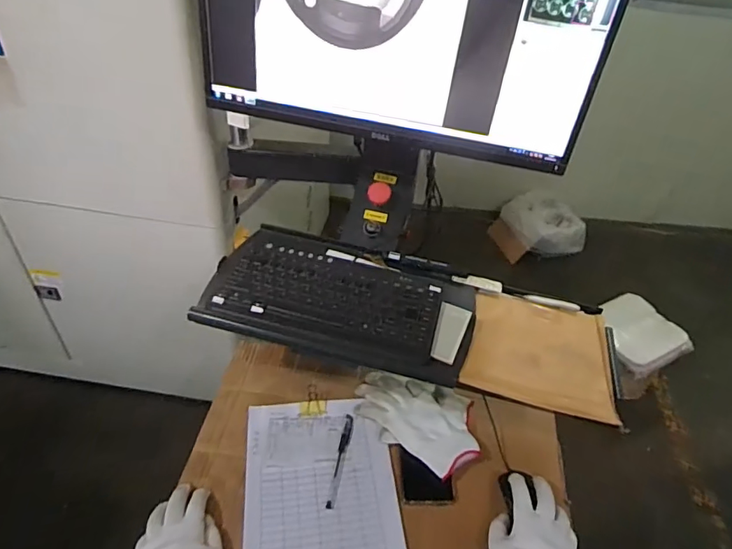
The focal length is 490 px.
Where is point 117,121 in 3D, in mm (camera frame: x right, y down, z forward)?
(-504, -310, 1025)

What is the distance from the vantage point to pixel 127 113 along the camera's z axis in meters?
1.014

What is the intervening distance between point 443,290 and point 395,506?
1.035 feet

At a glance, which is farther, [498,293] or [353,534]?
[498,293]

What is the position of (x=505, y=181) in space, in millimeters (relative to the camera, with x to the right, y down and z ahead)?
(621, -413, 2173)

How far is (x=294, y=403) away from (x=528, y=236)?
1.481 metres

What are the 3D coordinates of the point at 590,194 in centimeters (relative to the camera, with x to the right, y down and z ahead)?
(100.6, -35.7, 218.0)

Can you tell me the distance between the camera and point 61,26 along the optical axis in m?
0.854

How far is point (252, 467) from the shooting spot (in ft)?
2.383

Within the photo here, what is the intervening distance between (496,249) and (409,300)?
1.547 metres

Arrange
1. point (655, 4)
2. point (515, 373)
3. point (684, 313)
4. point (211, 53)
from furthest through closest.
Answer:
point (684, 313)
point (655, 4)
point (211, 53)
point (515, 373)

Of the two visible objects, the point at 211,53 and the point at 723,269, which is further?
the point at 723,269

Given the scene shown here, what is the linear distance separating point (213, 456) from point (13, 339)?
1061 mm

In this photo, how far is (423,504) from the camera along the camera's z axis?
698mm

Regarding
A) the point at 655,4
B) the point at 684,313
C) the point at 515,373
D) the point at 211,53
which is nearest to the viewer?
the point at 515,373

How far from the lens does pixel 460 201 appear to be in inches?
87.58

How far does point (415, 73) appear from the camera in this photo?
0.687 metres

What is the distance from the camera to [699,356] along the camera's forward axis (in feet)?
7.147

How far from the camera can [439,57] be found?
664 millimetres

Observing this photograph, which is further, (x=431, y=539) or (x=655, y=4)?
(x=655, y=4)

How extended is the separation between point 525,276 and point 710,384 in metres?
0.978

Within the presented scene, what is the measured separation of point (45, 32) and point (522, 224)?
5.662 feet

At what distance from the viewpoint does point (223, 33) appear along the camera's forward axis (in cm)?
70.2
